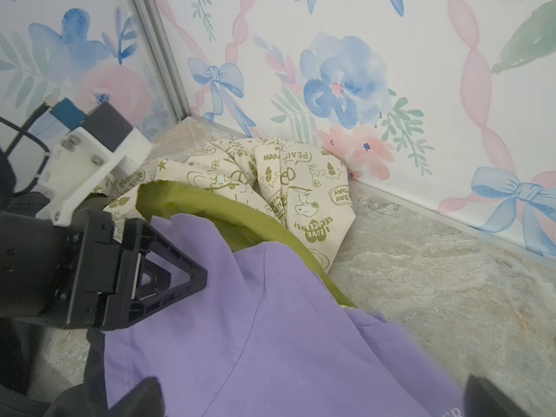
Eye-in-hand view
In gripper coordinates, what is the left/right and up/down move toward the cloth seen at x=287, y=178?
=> 38 mm to the left, 87 mm down
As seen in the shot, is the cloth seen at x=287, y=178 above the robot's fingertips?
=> yes
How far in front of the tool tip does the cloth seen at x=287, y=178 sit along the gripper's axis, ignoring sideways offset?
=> roughly 392 mm
